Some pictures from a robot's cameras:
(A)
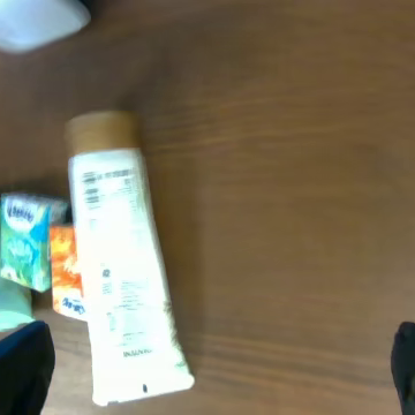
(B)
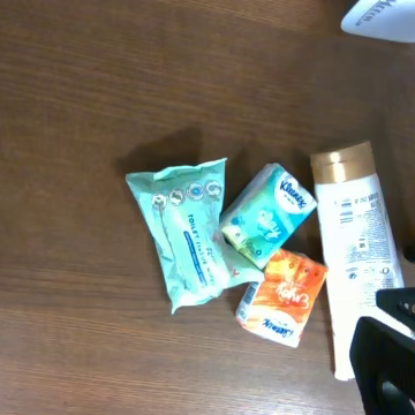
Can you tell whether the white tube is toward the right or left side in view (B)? right
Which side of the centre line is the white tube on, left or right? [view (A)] left
